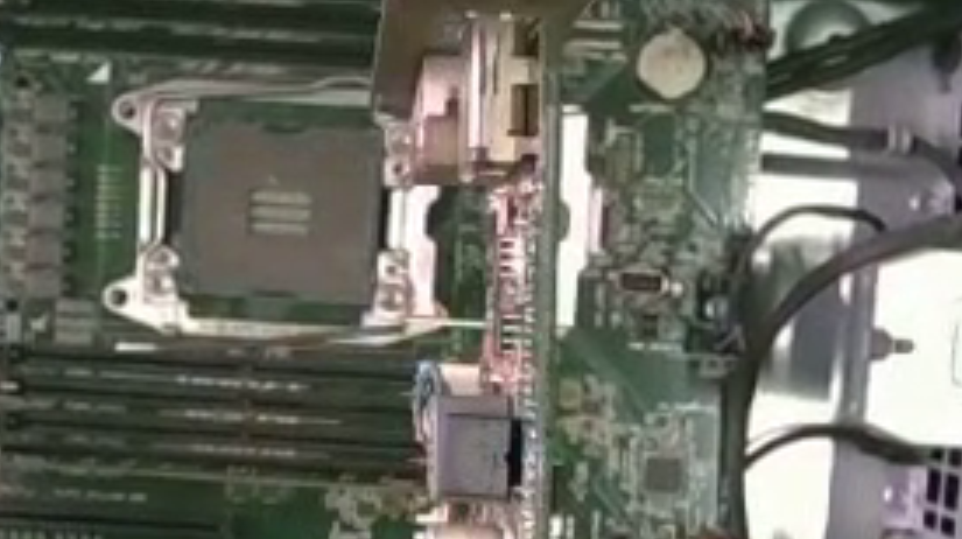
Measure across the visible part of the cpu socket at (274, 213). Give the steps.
Real size ≈ 8.5 cm
Endpoints: (140, 210), (423, 218)
Apparent size = √((423 − 140)² + (218 − 210)²) = 283 px
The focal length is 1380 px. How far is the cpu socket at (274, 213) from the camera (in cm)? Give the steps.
Depth = focal length × real size / apparent size = 1380 × 8.5 / 283 = 41.4 cm
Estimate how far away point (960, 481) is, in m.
0.405
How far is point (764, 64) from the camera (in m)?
0.413
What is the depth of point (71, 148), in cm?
41.1
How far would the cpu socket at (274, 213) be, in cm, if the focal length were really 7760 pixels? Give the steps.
Depth = focal length × real size / apparent size = 7760 × 8.5 / 283 = 233.1 cm
